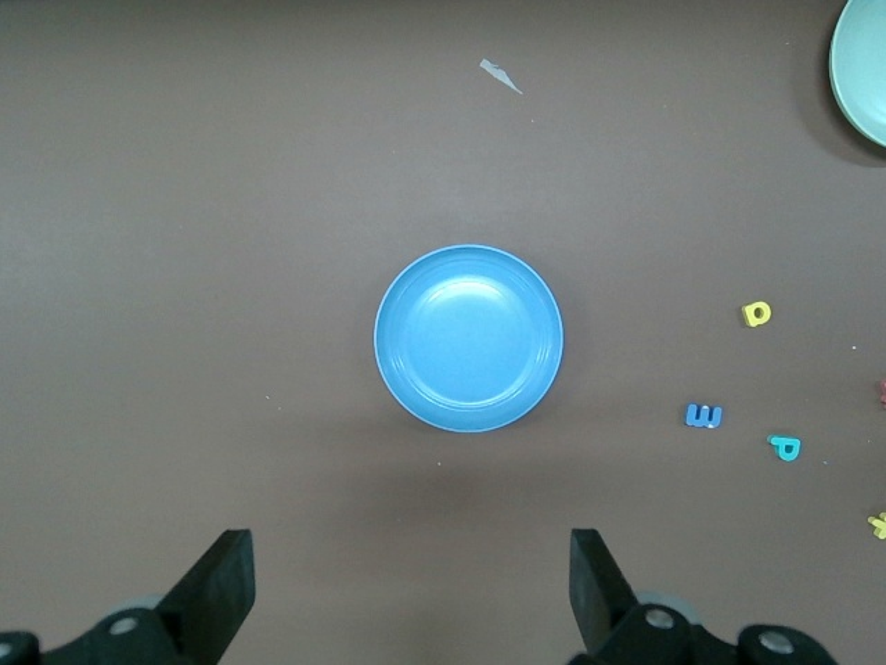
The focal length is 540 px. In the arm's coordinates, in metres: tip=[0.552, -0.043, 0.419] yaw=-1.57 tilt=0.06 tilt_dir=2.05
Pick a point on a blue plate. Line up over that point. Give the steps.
Blue plate: pixel (471, 338)
Going straight down, the gripper lands at: (459, 350)
Gap right in the image ≈ 0.013 m
Gap up in the image ≈ 0.013 m
Image right, in the arm's axes = (cos(yaw), sin(yaw)) = (cos(-1.57), sin(-1.57)) = (0.001, -1.000)
Image up, in the arm's axes = (-sin(yaw), cos(yaw)) = (1.000, 0.001)
Move = gap right * image right + gap up * image up = 0.013 * (0.001, -1.000) + 0.013 * (1.000, 0.001) = (0.013, -0.013) m
Goal = tip + move = (0.552, -0.043) + (0.013, -0.013) = (0.565, -0.056) m
Length of the move = sqrt(0.013^2 + (-0.013)^2) = 0.018 m
Lined up already (within 0.02 m)? 0.018 < 0.02, so yes
